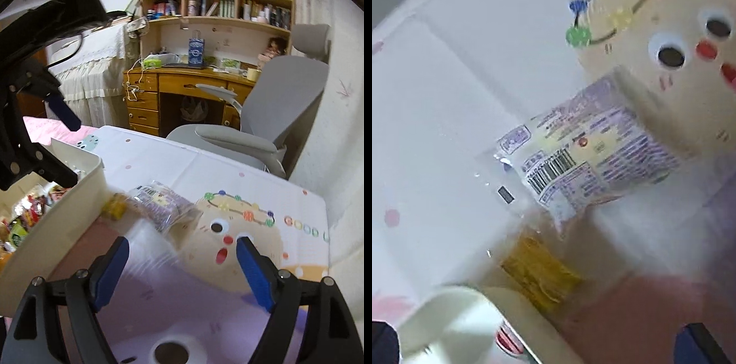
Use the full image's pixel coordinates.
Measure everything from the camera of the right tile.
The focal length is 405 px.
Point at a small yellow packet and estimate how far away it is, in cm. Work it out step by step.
Position in the image: (541, 269)
Edges: (513, 247), (567, 300)
Apparent size = √((567 − 513)² + (300 − 247)²) = 76 px
Real size ≈ 4.4 cm
Depth = focal length × real size / apparent size = 405 × 4.4 / 76 = 23.4 cm
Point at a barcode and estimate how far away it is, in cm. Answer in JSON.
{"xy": [550, 170], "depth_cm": 21.4}
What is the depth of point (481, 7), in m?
0.267
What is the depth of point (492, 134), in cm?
25.8
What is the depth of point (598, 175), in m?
0.208
